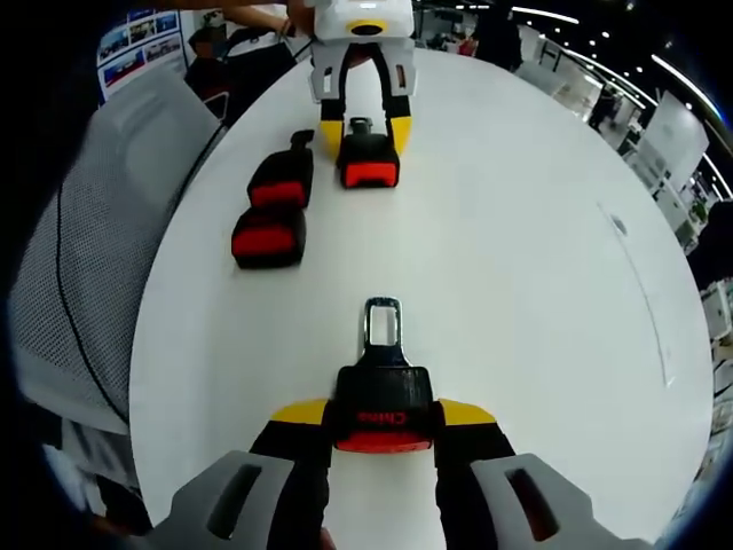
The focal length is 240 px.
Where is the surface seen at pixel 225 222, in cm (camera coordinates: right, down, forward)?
(-14.3, -5.9, 19.7)

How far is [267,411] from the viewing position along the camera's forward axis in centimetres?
12.9

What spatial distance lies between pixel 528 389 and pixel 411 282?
0.395ft

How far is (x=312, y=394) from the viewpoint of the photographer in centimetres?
13.7

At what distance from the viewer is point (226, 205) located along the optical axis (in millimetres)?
207

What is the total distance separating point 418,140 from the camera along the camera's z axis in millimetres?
270

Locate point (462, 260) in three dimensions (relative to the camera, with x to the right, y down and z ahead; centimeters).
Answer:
(7.0, -1.9, 18.5)

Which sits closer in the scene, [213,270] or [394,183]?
[213,270]

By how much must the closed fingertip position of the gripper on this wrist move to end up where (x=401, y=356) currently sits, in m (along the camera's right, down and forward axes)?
(0.012, -0.019, 0.014)

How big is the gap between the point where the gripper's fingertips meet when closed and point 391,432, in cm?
2.5

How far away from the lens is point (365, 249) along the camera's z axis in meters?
0.186

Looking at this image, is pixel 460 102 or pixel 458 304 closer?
pixel 458 304

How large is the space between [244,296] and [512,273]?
21.6 centimetres

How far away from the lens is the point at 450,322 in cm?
16.2

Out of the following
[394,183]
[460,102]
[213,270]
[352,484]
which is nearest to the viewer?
[352,484]

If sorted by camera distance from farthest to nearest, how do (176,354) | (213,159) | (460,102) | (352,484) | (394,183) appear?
(460,102) → (213,159) → (394,183) → (176,354) → (352,484)

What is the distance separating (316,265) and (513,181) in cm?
25.1

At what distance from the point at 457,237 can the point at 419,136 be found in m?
0.174

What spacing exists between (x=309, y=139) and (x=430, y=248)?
0.678ft

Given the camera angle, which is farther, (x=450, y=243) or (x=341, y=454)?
(x=450, y=243)

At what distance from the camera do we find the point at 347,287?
171mm

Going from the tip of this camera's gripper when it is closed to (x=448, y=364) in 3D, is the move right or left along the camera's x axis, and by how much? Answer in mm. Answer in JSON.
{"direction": "right", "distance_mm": 44}

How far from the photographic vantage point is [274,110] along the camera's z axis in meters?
0.323

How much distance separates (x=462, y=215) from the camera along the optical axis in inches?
8.21

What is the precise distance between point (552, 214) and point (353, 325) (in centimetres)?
26.0

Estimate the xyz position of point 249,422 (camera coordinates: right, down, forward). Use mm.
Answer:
(-81, 89, 124)

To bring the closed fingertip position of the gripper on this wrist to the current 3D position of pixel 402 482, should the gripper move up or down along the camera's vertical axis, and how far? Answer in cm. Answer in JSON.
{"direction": "down", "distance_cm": 6.0}
